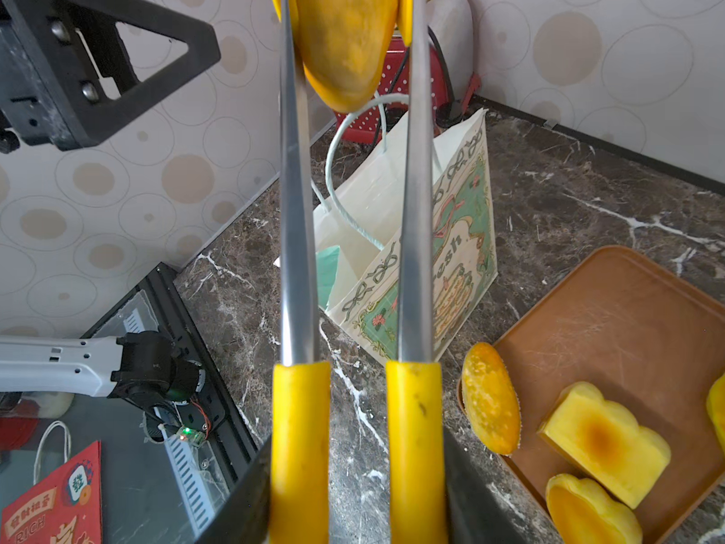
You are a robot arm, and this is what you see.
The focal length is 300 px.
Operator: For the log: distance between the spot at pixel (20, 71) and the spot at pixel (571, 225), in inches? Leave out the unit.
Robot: 22.6
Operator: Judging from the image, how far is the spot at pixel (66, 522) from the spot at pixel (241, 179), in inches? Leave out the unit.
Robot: 26.2
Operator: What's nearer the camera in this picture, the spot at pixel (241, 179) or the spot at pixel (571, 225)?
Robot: spot at pixel (571, 225)
